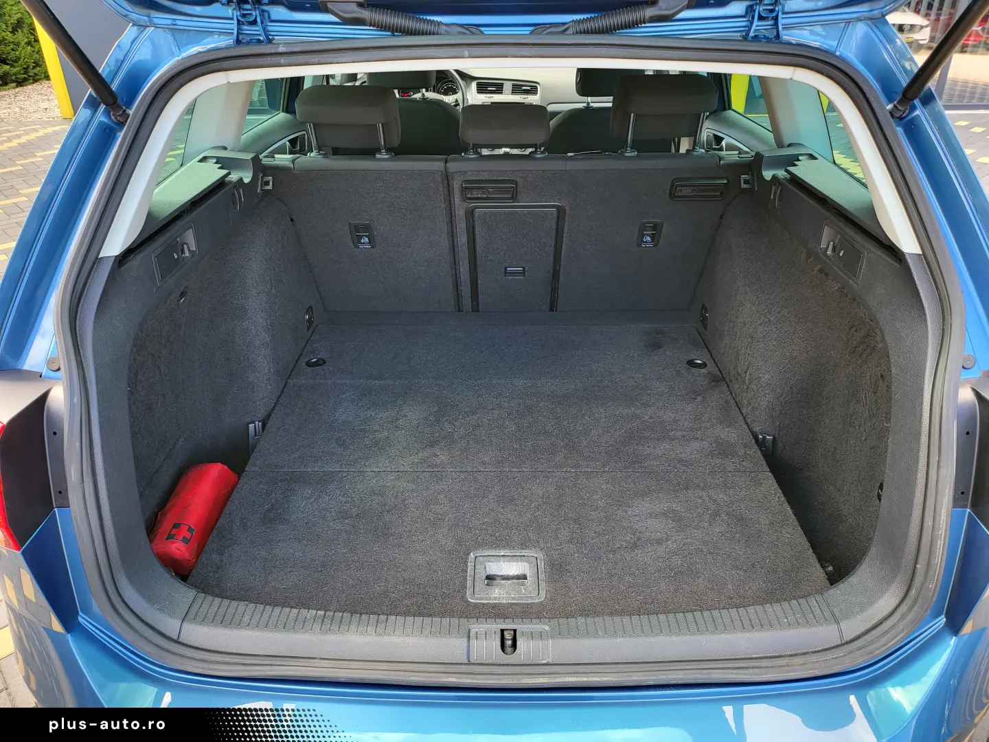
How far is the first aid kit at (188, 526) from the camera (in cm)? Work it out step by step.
Edge pixels: (217, 462), (164, 566)
Real size: about 20.4 cm
Size in pixels = sqrt((217 - 164)^2 + (566 - 462)^2) = 117 px
Focal length: about 690 px
Depth = focal length * real size / size in pixels = 690 * 20.4 / 117 = 120.3 cm
